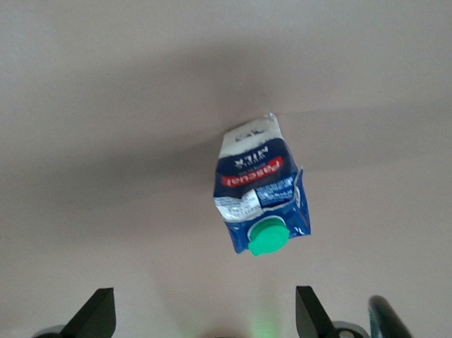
Prompt: What planar move lines the claw up with the green cap at (270, 233), no forward motion in centimeters? Digits only. Positive means right and down.
Response: [+4.7, -0.7]

Prompt: From the tips of the fingers, how far forward along the approach axis is the green cap at (270, 233) in centimeters? Digits only.
Response: 8.5

